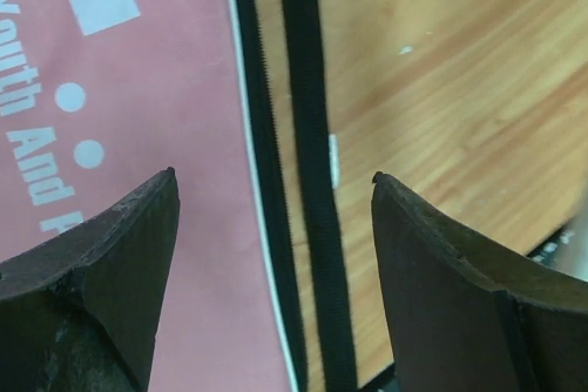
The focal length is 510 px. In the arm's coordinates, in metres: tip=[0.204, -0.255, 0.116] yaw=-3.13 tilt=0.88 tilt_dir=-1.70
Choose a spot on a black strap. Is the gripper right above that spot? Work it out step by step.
Black strap: at (317, 216)
Where the gripper would land: (246, 159)
Gap right in the image ≈ 0.040 m
Gap up in the image ≈ -0.032 m
Image right, in the arm's axes = (cos(yaw), sin(yaw)) = (cos(-3.13), sin(-3.13)) = (-1.000, -0.012)
Image up, in the arm's axes = (-sin(yaw), cos(yaw)) = (0.012, -1.000)
Move = gap right × image right + gap up × image up = 0.040 × (-1.000, -0.012) + (-0.032) × (0.012, -1.000) = (-0.040, 0.032) m
New position = tip + move = (0.204, -0.255) + (-0.040, 0.032) = (0.164, -0.223) m
Distance to move = √((-0.040)² + 0.032²) = 0.051 m
Lined up (within 0.02 m)? 0.051 ≥ 0.02, so no
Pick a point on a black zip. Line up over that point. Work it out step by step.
Black zip: at (255, 61)
Where the gripper would land: (246, 159)
Gap right in the image ≈ 0.003 m
Gap up in the image ≈ 0.043 m
Image right, in the arm's axes = (cos(yaw), sin(yaw)) = (cos(-3.13), sin(-3.13)) = (-1.000, -0.012)
Image up, in the arm's axes = (-sin(yaw), cos(yaw)) = (0.012, -1.000)
Move = gap right × image right + gap up × image up = 0.003 × (-1.000, -0.012) + 0.043 × (0.012, -1.000) = (-0.002, -0.043) m
New position = tip + move = (0.204, -0.255) + (-0.002, -0.043) = (0.202, -0.298) m
Distance to move = √((-0.002)² + (-0.043)²) = 0.043 m
Already lined up (within 0.02 m)? 0.043 ≥ 0.02, so no
